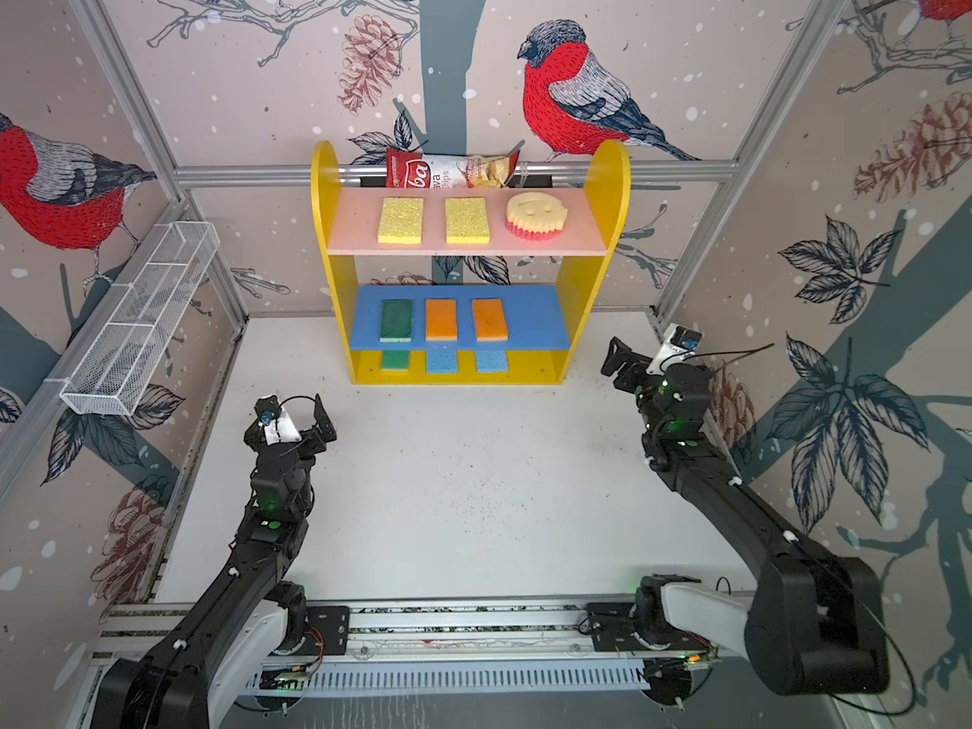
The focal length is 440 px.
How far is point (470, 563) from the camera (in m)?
0.82
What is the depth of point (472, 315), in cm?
102.6
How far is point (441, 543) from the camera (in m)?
0.84
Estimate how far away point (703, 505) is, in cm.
56.2
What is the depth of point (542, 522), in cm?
86.4
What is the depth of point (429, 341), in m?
0.98
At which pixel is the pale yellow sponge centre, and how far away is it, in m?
(441, 313), 1.015 m
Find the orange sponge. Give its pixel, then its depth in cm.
(490, 322), 99.8 cm
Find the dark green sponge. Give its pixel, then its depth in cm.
(395, 314), 100.5 cm
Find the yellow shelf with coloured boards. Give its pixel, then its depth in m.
(433, 305), 1.025 m
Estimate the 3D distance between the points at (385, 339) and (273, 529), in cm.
46.6
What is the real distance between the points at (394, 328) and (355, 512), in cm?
39.4
